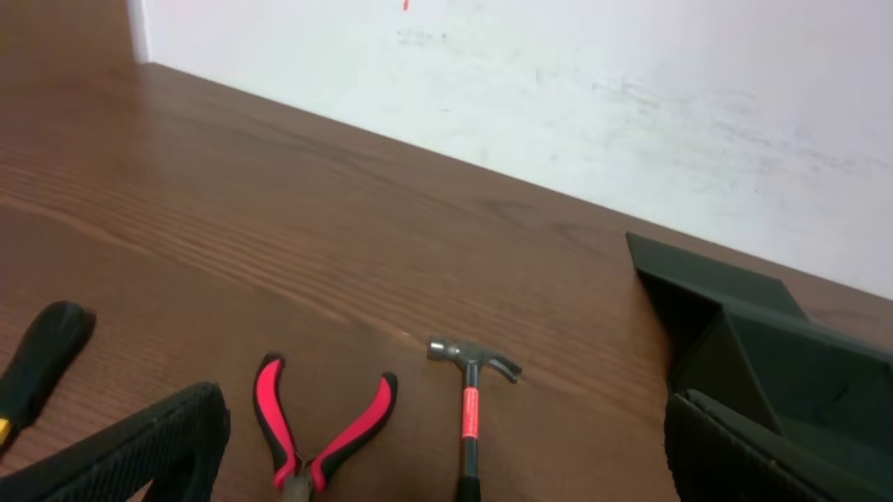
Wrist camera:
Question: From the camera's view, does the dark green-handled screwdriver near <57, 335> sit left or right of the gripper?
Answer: left

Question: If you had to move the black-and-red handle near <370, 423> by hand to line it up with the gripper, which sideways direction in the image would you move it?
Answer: right

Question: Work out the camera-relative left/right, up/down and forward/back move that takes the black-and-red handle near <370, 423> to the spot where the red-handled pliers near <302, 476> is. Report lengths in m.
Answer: 0.030m left, 0.016m down and 0.029m back

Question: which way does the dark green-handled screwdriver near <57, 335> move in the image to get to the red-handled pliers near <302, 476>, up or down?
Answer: down

